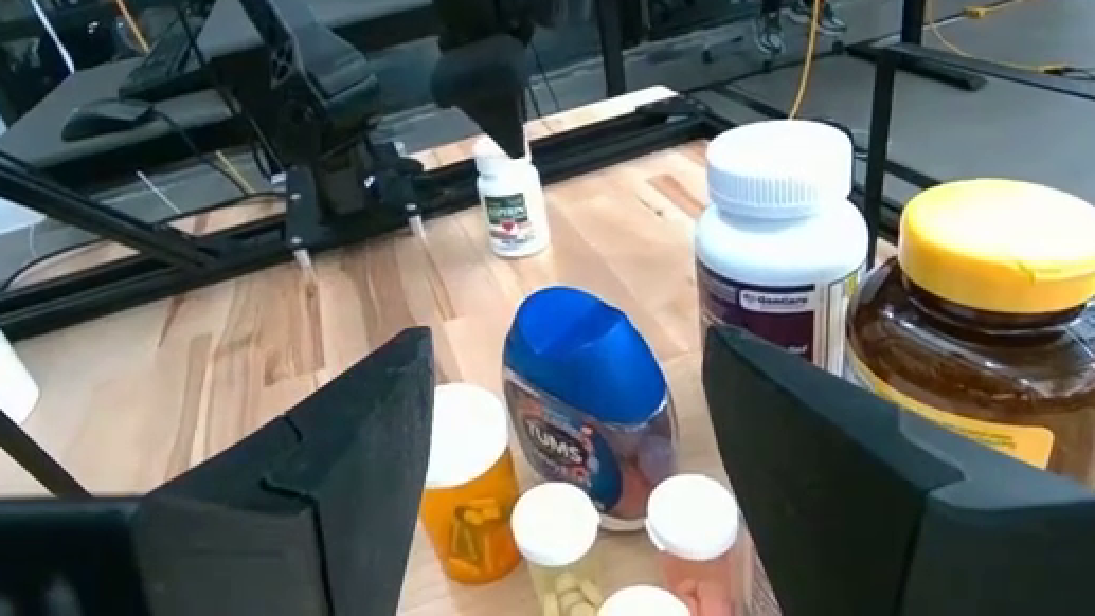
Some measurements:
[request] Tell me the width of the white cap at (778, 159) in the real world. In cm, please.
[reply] 4.8 cm
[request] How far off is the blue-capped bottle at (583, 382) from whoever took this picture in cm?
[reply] 23.1 cm
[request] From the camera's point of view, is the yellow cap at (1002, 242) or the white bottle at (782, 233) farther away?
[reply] the white bottle
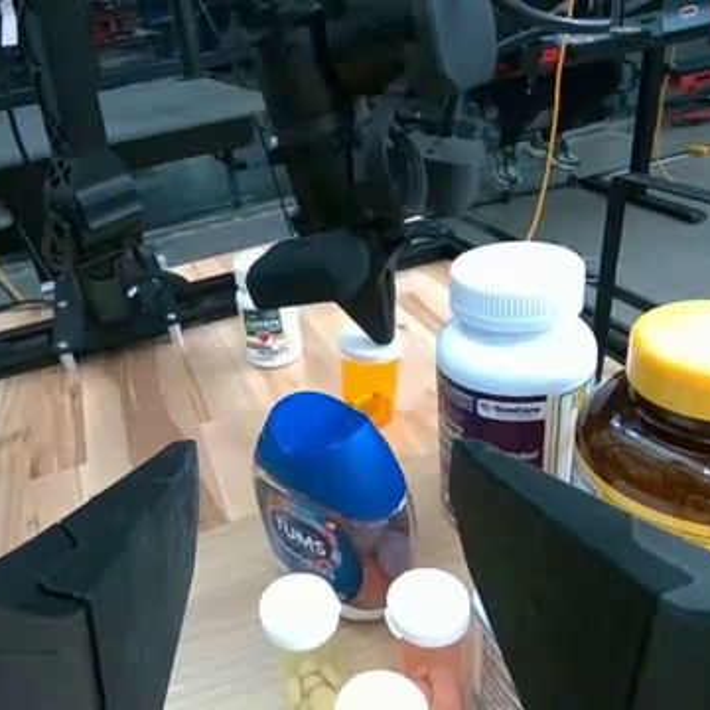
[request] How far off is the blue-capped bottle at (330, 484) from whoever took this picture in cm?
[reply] 23.1 cm
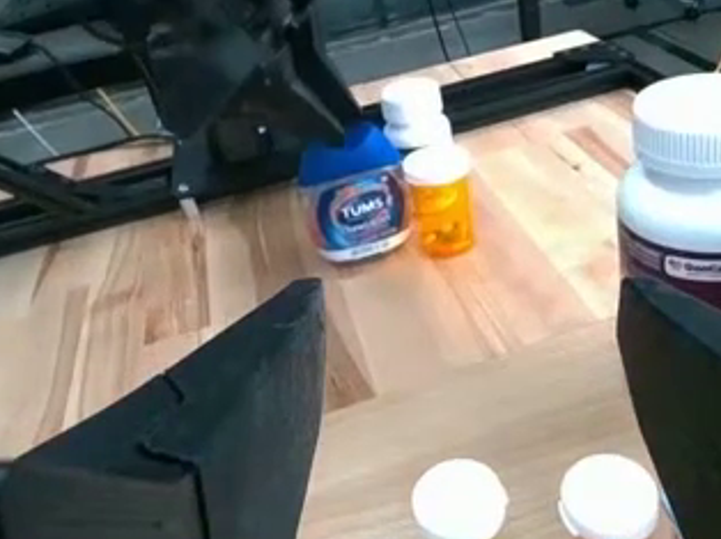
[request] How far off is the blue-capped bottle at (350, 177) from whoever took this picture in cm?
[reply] 47.9 cm
